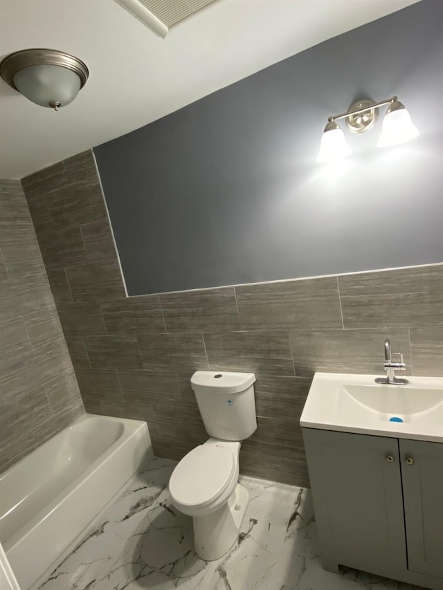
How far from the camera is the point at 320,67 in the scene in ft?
4.54

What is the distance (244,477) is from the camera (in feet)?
6.86

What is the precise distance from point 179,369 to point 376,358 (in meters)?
1.19

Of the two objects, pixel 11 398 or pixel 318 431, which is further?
pixel 11 398

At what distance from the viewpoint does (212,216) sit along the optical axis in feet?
5.79

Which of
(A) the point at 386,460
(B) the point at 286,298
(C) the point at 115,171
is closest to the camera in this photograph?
(A) the point at 386,460

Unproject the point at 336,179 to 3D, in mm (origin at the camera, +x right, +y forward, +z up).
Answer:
(529, 1451, 530)

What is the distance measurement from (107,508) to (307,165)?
2.36 metres

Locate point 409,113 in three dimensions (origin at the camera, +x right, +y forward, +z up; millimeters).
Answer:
(763, 1284, 736)

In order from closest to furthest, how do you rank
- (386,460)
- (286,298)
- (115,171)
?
1. (386,460)
2. (286,298)
3. (115,171)

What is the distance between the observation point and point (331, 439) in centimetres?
128

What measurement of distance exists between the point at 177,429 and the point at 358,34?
240 centimetres

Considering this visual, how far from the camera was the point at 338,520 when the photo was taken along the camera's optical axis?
1.37m

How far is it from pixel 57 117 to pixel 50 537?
2181 millimetres

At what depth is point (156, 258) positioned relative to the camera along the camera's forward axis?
1.98 metres

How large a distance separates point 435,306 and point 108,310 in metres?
1.94

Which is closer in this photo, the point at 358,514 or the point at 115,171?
the point at 358,514

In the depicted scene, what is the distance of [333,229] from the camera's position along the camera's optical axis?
1508 millimetres

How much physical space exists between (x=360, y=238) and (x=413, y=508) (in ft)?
3.66

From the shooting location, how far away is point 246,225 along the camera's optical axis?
169 cm

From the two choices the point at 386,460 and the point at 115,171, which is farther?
the point at 115,171

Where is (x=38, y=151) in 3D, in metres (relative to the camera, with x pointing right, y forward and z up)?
(-1.09, 1.88, 0.86)

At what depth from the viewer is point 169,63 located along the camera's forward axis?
1.29 m
